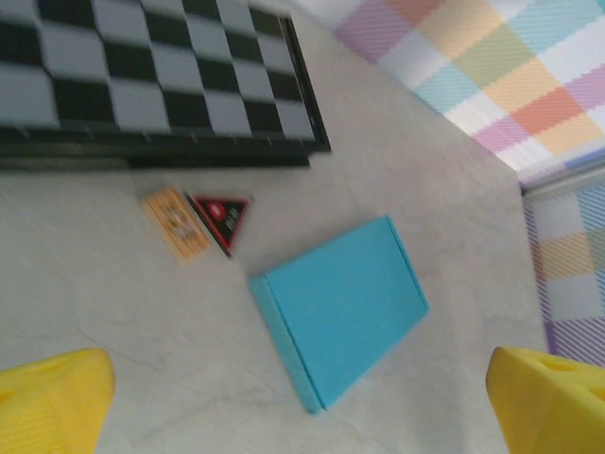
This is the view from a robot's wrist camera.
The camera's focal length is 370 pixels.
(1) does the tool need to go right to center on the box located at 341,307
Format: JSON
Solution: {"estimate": true}
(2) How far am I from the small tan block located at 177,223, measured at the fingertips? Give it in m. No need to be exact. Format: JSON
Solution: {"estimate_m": 0.24}
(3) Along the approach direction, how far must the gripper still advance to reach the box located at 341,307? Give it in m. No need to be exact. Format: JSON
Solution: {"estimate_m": 0.23}
